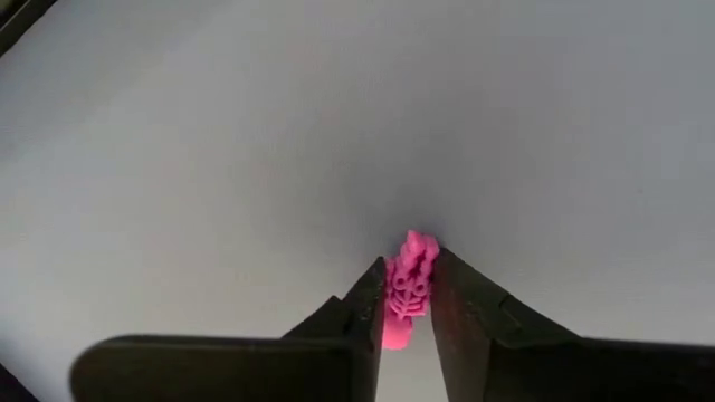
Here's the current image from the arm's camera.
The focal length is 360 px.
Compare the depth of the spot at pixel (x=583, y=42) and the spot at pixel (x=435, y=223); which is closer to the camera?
the spot at pixel (x=583, y=42)

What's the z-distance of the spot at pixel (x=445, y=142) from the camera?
9.5 centimetres

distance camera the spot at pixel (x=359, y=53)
9.1 centimetres

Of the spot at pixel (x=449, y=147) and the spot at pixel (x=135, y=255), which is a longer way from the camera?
the spot at pixel (x=135, y=255)

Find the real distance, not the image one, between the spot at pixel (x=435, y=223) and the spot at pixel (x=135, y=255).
10.3 centimetres

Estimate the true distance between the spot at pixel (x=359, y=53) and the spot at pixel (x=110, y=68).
7.3 centimetres

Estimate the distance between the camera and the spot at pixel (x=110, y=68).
10.3 centimetres

